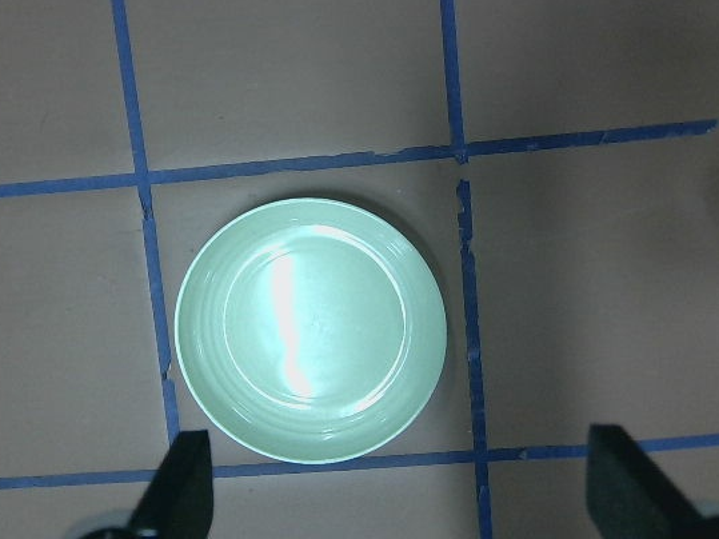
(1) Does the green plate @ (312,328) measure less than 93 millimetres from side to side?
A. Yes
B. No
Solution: B
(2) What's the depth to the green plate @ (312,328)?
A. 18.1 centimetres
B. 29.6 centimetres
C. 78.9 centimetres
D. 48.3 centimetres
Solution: D
